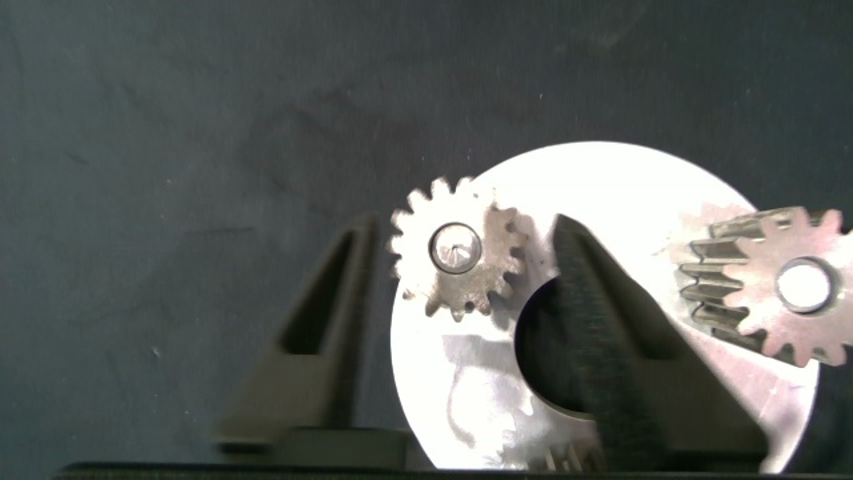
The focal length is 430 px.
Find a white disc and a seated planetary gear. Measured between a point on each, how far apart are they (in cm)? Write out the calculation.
White disc: pixel (613, 200), depth ~ 14.3 cm
Seated planetary gear: pixel (457, 250), depth ~ 11.8 cm
Gap in the image plane ~ 5.6 cm
Depth gap = 14.3 - 11.8 = 2.5 cm
Straight-line distance = sqrt(gap in the image plane**2 + depth gap**2) = sqrt(5.6**2 + 2.5**2) = 6.1 cm
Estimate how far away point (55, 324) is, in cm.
17.8
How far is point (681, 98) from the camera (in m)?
0.148
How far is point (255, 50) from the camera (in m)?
0.170
